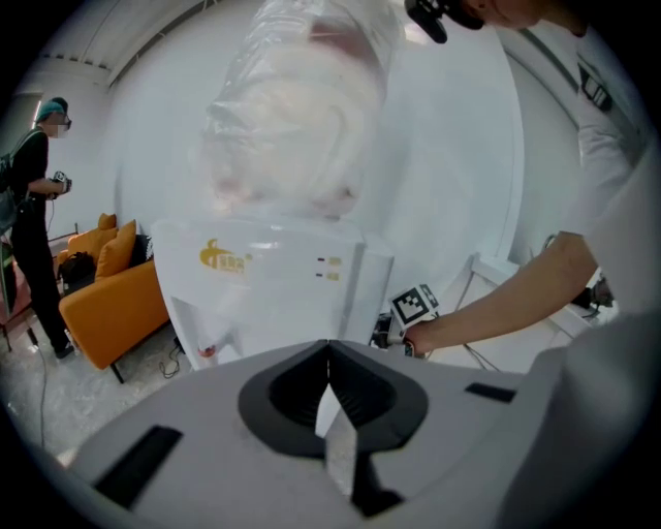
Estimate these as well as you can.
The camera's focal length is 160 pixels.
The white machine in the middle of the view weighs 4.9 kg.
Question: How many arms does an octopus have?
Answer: An octopus has eight arms.

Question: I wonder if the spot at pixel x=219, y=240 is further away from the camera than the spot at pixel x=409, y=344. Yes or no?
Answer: No

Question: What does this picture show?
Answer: It shows a fisheye view from a gripper facing a white appliance-like object with a plastic-covered top, with people nearby in a white-walled room.

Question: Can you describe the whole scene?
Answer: A fisheye camera looks over a grey and black gripper toward a white machine with a clear plastic covering on top. On the left, a person in dark clothes and a teal cap stands near an orange sofa with cushions. On the right, another person in a light top reaches an arm toward a device bearing a black-and-white square marker.

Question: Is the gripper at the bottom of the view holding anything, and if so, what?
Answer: No object can be clearly seen in the gripper's grasp.

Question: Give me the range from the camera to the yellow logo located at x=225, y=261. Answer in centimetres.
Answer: 12.7 centimeters

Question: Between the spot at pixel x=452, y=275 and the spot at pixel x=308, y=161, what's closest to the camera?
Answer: The spot at pixel x=308, y=161

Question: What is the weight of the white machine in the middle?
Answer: The white machine weighs 4.9 kg.

